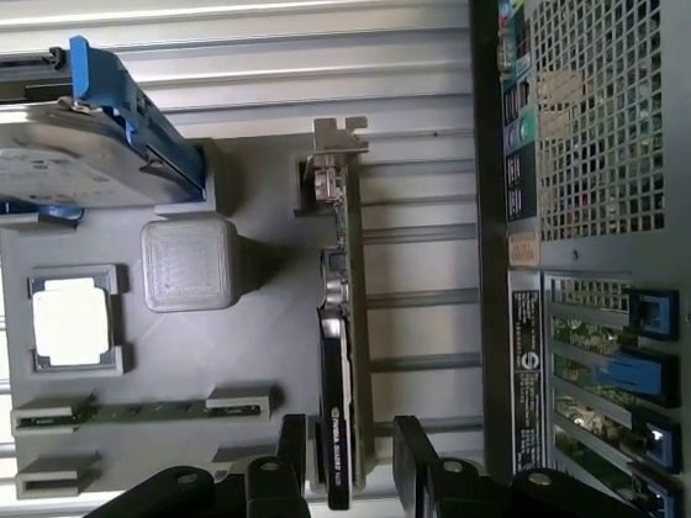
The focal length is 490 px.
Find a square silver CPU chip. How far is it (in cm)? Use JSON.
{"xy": [73, 321], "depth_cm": 27.6}
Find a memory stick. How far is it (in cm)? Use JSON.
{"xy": [143, 411], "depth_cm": 28.2}
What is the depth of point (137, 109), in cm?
15.9
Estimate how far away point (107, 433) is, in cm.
29.2
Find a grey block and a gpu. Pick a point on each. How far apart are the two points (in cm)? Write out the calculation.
Grey block: at (190, 263), depth ≈ 15.0 cm
Gpu: at (341, 336), depth ≈ 21.6 cm
Gap across the image ≈ 5.8 cm
Depth gap = 21.6 − 15.0 = 6.6 cm
Total distance = √(gap across the image² + depth gap²) = √(5.8² + 6.6²) = 8.8 cm
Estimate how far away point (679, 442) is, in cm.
14.6
